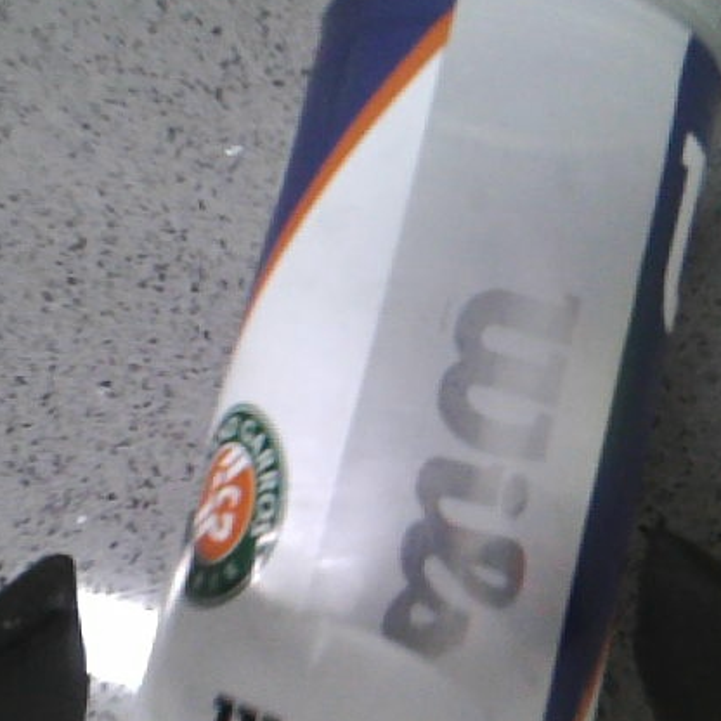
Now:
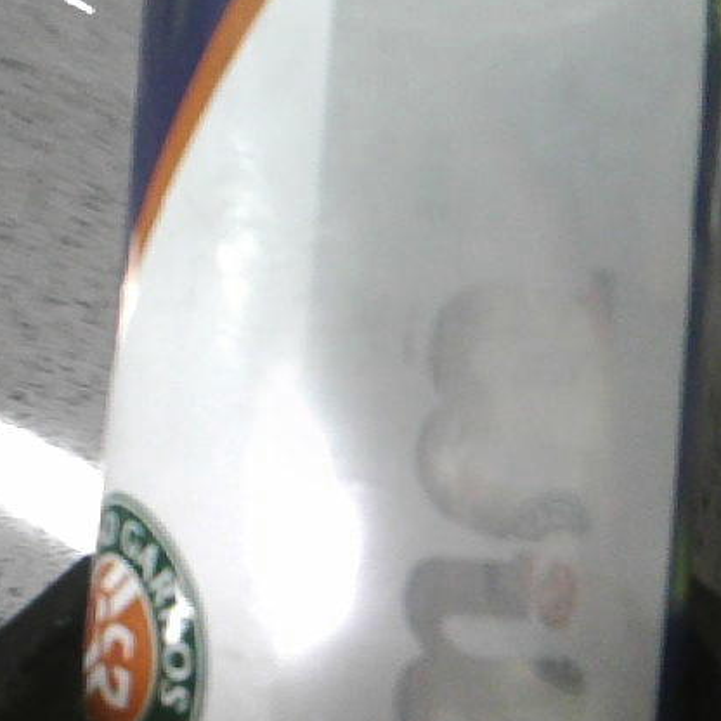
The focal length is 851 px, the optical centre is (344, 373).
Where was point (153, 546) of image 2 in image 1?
moved
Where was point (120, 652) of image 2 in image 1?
moved
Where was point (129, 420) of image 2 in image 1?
moved
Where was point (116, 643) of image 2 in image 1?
moved
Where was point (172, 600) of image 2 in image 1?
moved
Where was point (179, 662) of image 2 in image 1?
moved
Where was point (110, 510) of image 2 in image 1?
moved
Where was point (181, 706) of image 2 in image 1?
moved
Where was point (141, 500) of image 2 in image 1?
moved
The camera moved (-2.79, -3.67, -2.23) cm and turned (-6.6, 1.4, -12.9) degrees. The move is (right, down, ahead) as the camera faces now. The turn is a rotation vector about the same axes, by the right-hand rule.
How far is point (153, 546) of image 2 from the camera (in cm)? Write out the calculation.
Match in image 1: it moved, so can't triangulate
Depth ≈ 8.2 cm
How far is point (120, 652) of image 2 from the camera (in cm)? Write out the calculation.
Match in image 1: it moved, so can't triangulate
Depth ≈ 8.4 cm
